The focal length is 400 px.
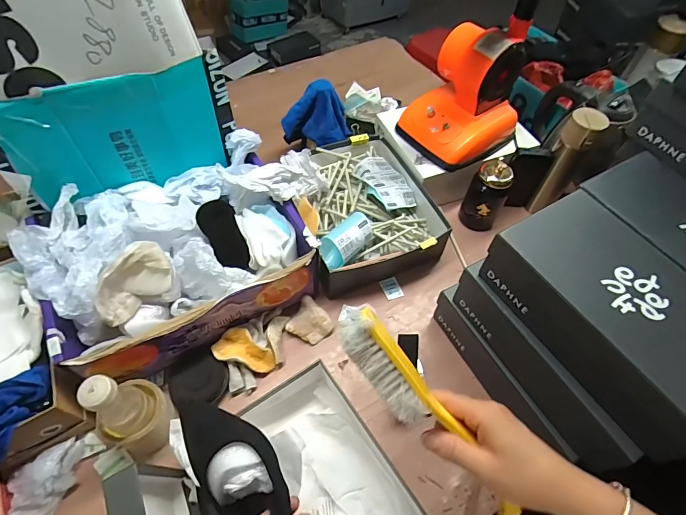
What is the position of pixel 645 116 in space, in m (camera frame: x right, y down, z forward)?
(0.442, -0.205, 0.588)

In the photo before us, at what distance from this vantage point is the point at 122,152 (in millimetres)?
660

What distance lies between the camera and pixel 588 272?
0.480 m

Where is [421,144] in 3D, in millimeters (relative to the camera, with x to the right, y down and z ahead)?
(161, -233, 830)

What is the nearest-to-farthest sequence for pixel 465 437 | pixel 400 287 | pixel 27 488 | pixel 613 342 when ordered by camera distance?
1. pixel 465 437
2. pixel 613 342
3. pixel 27 488
4. pixel 400 287

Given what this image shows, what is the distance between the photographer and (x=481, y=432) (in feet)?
1.116

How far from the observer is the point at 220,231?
0.666 meters

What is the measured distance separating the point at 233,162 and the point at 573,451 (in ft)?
2.292

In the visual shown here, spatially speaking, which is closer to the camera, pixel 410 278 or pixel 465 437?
pixel 465 437

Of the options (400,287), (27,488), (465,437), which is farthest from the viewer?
(400,287)

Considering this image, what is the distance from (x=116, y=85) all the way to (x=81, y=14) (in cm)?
9.1

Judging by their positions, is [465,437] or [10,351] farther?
[10,351]

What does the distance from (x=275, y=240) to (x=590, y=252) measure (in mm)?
457

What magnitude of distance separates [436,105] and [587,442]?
2.059ft

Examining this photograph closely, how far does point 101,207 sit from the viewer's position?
0.650 meters

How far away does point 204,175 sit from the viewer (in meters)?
0.719

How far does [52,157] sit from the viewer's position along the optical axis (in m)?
0.622

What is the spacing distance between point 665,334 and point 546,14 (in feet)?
4.119

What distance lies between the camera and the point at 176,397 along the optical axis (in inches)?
24.77

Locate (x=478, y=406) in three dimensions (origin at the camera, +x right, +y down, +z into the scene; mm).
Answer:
(116, 127, 344)

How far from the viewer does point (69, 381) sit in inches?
22.41

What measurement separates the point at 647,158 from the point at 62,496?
98.6 centimetres

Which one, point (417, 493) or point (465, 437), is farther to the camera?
point (417, 493)
